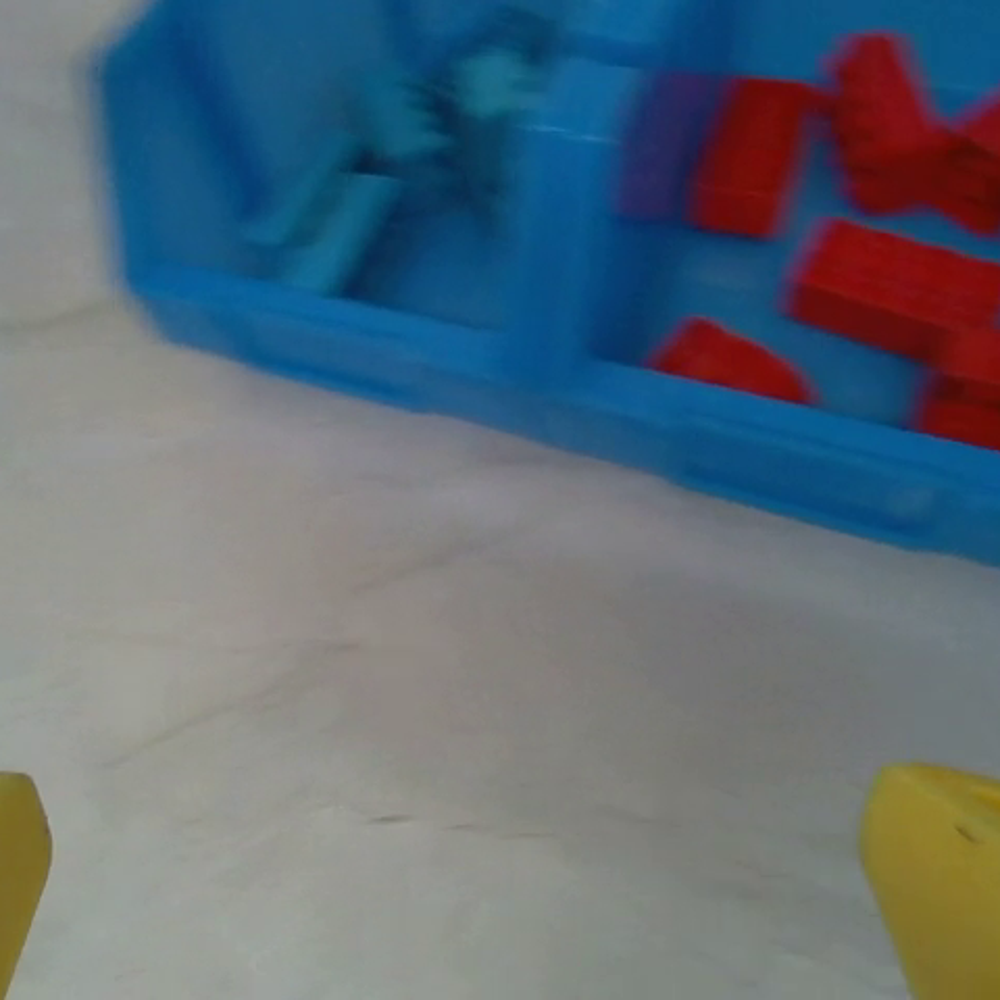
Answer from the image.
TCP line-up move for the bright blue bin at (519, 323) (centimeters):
right by 2.0, up by 1.7
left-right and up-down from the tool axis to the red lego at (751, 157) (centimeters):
right by 11.3, up by 5.4
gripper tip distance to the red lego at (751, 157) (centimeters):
28.7
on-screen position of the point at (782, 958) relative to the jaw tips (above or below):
below
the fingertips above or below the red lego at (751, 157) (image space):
below
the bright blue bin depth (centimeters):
22.4
